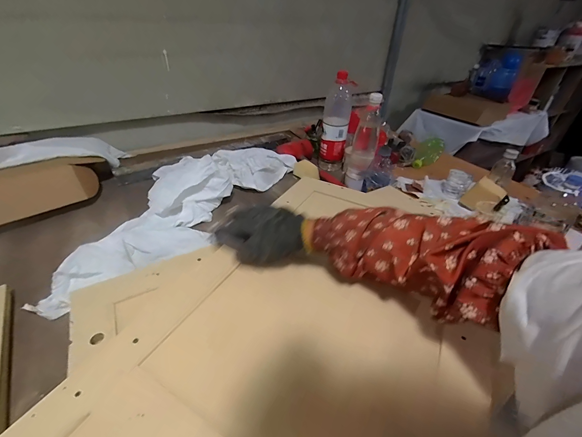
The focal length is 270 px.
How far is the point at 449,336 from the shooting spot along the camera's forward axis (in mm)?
332

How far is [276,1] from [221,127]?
1.976 ft

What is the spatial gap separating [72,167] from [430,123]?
1566mm

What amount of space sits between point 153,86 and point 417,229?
1.106m

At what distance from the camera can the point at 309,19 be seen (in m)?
1.193

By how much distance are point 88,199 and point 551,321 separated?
908 mm

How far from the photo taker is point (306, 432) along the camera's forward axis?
255mm

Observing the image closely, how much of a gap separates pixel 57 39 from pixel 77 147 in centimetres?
41.2

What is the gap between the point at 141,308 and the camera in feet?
1.190

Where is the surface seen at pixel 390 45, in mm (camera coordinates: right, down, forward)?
(488, -843, 1316)

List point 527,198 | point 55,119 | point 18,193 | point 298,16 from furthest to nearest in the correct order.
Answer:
point 298,16, point 55,119, point 527,198, point 18,193

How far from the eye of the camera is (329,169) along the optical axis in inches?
39.47

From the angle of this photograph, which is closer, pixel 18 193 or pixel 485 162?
pixel 18 193

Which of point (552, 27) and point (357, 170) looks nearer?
point (357, 170)

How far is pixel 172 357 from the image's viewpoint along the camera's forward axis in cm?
29.9

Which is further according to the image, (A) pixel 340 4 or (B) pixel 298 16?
(B) pixel 298 16

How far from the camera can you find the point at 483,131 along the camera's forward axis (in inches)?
51.08

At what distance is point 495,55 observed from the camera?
62.65 inches

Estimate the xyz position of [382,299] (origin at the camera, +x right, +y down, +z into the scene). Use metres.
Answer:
(0.127, 0.112, 0.374)

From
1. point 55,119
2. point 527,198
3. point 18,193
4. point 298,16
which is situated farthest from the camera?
point 298,16

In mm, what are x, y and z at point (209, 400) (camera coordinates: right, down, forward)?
(-81, 180, 268)

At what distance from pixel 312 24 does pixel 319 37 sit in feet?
0.216

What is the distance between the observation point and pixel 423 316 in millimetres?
354
